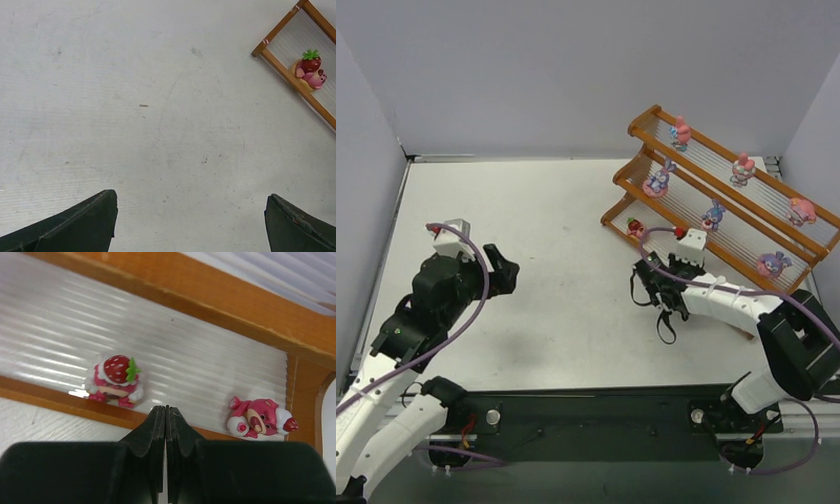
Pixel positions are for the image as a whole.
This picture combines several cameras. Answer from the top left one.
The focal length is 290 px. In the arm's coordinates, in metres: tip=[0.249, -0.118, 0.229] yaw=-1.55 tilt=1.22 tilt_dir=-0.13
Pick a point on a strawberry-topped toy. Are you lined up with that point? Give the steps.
Strawberry-topped toy: pixel (310, 64)
Going straight down, the gripper lands at: (128, 229)
Gap right in the image ~ 0.257 m
Gap up in the image ~ 0.266 m
Image right, in the arm's axes = (cos(yaw), sin(yaw)) = (cos(-1.55), sin(-1.55)) = (0.021, -1.000)
Image up, in the arm's axes = (-sin(yaw), cos(yaw)) = (1.000, 0.021)
Move = gap right * image right + gap up * image up = 0.257 * (0.021, -1.000) + 0.266 * (1.000, 0.021) = (0.271, -0.251) m
New position = tip + move = (0.249, -0.118) + (0.271, -0.251) = (0.520, -0.369) m
Length of the move = sqrt(0.271**2 + (-0.251)**2) = 0.369 m
Lined up (within 0.02 m)? 0.369 >= 0.02, so no
